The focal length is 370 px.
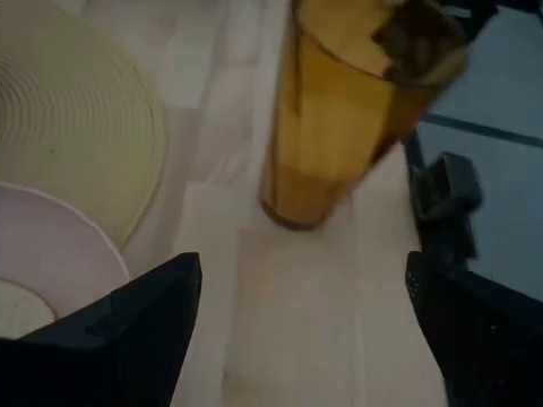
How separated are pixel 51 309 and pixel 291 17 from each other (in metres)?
0.210

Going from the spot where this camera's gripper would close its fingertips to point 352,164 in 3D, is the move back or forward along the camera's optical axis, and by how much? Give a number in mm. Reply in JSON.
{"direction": "forward", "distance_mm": 96}

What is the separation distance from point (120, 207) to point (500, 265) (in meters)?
1.514

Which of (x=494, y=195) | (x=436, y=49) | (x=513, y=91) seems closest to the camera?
(x=436, y=49)

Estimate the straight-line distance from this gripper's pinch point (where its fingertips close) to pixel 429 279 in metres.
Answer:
0.033

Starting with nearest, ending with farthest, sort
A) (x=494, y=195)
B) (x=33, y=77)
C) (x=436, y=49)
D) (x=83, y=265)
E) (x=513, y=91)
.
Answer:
1. (x=436, y=49)
2. (x=83, y=265)
3. (x=33, y=77)
4. (x=494, y=195)
5. (x=513, y=91)

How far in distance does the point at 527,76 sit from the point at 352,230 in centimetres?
254.0

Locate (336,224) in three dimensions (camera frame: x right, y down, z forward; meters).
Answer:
(0.054, 0.017, 0.305)

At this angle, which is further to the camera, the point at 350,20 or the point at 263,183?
the point at 263,183

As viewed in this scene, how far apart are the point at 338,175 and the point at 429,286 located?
0.129 m

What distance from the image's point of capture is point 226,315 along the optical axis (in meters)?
0.246

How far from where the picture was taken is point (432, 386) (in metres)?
0.252

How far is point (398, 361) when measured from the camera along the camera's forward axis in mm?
256

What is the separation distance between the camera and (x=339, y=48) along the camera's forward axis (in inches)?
8.42

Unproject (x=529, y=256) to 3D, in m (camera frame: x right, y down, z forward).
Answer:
(1.037, 0.211, 1.439)

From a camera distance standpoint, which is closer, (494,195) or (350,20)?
(350,20)

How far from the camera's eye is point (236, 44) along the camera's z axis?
402mm

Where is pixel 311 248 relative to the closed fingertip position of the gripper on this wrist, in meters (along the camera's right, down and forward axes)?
(0.020, 0.015, 0.179)

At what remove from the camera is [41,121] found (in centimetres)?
29.3

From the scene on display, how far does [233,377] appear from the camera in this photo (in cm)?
22.7

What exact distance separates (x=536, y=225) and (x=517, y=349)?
1839 mm

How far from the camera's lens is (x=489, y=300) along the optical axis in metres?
0.073

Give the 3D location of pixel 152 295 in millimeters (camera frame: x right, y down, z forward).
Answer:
(-24, 19, 75)

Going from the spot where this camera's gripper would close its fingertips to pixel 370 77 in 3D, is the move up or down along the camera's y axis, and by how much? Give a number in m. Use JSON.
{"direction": "up", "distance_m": 0.075}

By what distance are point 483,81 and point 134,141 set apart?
7.488 feet

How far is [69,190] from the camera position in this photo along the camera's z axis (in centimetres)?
26.8
